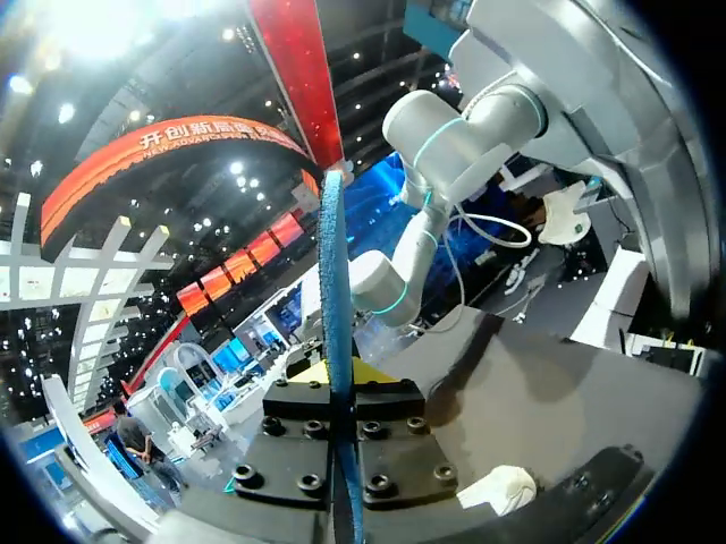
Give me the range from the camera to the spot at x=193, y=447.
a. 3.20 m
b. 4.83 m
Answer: a
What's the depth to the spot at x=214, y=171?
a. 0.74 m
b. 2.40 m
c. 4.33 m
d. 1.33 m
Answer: c
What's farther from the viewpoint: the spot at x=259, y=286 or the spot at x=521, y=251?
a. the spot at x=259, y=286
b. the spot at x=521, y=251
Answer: a
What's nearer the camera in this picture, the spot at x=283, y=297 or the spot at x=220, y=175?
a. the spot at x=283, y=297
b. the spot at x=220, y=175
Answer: b
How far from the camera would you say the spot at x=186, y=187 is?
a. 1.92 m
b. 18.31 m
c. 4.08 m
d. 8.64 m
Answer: c
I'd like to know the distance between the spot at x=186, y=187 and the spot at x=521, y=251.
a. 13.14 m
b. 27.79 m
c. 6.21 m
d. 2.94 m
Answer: c
